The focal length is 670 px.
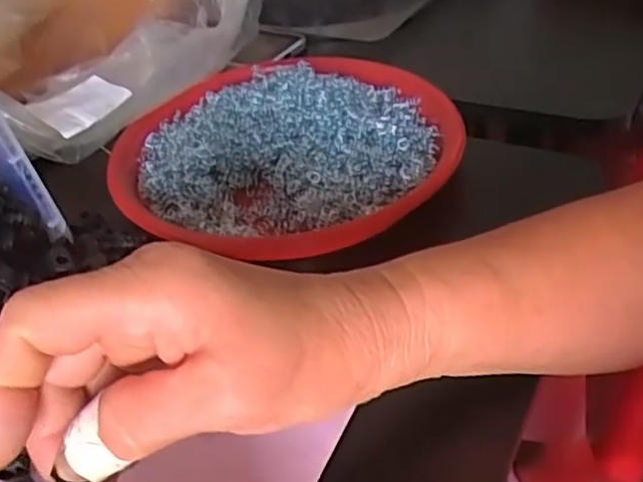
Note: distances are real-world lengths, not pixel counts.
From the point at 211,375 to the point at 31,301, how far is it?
0.191 ft

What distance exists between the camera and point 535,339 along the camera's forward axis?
263 millimetres

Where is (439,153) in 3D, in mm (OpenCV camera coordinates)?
(79, -58, 447)

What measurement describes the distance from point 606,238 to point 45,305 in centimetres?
21.8

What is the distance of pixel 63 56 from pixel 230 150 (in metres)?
0.253

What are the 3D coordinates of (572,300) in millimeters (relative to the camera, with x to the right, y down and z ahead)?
(101, 24, 269)

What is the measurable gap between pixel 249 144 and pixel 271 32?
228 millimetres

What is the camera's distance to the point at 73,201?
517mm

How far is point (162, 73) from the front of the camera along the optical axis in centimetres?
54.7

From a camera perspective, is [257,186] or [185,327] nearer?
[185,327]

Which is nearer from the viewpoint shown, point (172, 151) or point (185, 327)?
point (185, 327)

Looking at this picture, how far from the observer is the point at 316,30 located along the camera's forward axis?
24.64 inches

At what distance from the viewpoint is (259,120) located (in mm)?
454

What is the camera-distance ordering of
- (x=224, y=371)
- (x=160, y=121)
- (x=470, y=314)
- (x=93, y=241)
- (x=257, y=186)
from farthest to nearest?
(x=160, y=121) → (x=257, y=186) → (x=93, y=241) → (x=470, y=314) → (x=224, y=371)

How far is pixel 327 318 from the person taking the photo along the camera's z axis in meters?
0.216

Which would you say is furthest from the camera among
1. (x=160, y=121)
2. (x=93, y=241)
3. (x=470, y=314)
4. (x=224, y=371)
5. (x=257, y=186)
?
(x=160, y=121)

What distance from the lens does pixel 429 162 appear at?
1.437 feet

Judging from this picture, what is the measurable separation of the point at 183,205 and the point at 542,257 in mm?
245

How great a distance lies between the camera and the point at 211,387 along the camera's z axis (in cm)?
19.5

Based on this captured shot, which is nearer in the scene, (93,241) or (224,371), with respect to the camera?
(224,371)

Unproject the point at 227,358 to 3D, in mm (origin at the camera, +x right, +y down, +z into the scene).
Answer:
(-27, 34, 195)

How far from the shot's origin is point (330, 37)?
62.1 centimetres

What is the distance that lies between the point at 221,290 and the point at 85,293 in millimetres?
40
